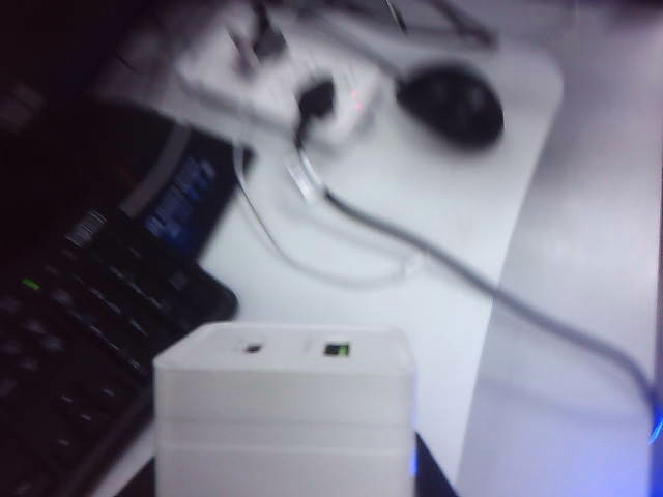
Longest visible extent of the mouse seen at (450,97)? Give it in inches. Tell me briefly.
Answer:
close to 3.9 inches
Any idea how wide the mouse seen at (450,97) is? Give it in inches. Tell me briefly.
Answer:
Looks like 2.5 inches.
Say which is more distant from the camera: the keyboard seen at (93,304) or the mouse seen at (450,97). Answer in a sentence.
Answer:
The mouse is further away.
